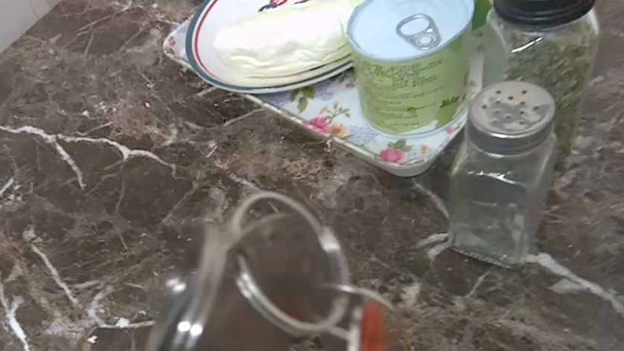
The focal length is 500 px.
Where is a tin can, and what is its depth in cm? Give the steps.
Location: (410, 30)
Endpoints: (354, 55), (469, 55)
Span in pixels = 469 - 354 = 115 px
True span ≈ 6.8 cm
Distance from the camera = focal length × true span / span in pixels = 500 × 6.8 / 115 = 29.6 cm
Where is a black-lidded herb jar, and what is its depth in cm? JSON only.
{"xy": [540, 37], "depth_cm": 23.8}
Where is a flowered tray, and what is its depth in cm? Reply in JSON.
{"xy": [324, 108], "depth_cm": 38.3}
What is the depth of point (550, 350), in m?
0.244
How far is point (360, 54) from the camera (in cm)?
31.4
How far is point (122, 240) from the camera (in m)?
0.379
